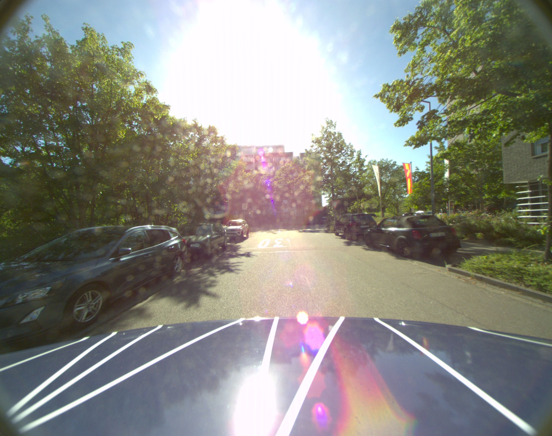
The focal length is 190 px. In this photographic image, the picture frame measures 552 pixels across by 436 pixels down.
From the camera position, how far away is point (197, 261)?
793cm

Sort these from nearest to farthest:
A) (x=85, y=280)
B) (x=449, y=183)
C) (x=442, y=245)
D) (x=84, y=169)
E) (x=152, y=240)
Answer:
(x=85, y=280) → (x=152, y=240) → (x=442, y=245) → (x=84, y=169) → (x=449, y=183)

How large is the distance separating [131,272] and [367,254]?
26.5 ft

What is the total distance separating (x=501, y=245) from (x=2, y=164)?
17.7 meters

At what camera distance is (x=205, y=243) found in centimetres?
769

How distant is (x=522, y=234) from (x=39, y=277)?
1279 centimetres

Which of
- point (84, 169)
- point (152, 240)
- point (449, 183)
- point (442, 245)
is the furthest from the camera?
point (449, 183)

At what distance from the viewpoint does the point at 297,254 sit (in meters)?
8.74

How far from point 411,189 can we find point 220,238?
1841cm

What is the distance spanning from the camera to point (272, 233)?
771 inches

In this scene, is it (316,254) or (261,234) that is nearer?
(316,254)

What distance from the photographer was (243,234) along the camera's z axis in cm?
1502

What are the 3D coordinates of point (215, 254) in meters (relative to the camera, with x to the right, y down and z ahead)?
(-2.97, 1.68, 9.39)

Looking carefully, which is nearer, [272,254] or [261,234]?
[272,254]

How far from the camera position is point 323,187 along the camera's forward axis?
19393 mm

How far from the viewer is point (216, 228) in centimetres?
959

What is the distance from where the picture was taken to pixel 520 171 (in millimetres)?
9847

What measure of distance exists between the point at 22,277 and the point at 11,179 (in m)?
3.10

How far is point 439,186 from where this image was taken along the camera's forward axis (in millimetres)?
15655

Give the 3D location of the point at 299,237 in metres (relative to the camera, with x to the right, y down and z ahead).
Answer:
(1.76, 1.39, 15.16)

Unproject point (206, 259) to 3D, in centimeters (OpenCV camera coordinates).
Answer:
(-287, 157, 781)

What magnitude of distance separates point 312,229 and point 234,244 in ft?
39.8

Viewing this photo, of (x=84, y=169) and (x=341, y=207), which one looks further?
(x=341, y=207)
